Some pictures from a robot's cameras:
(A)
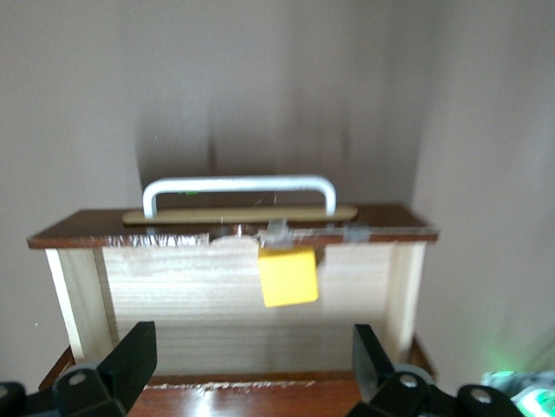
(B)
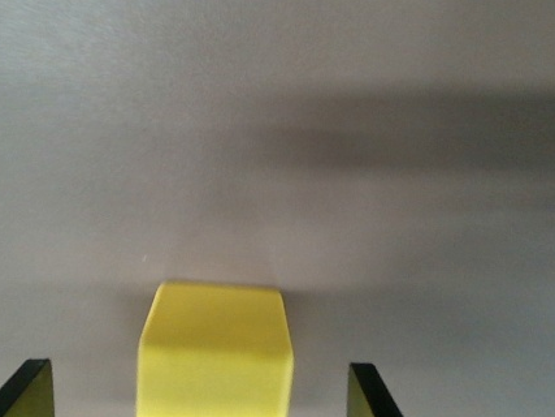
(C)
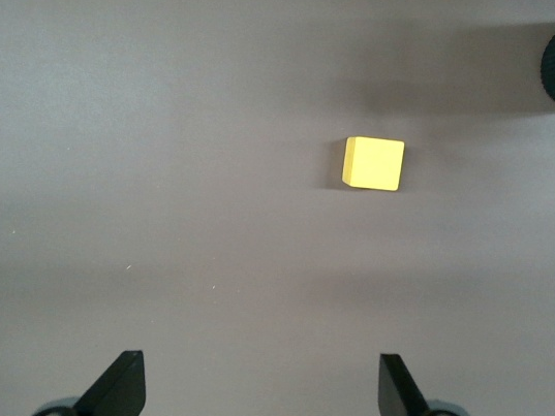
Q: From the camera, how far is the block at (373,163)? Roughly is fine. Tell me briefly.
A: Somewhere near 396 mm.
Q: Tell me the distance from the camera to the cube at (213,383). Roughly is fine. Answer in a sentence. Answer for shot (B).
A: The cube at (213,383) sits about 160 mm away.
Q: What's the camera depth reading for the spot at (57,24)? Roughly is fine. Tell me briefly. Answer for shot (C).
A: Close to 421 mm.
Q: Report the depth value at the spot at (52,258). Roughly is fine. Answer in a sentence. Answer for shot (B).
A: It's roughly 197 mm from the lens.
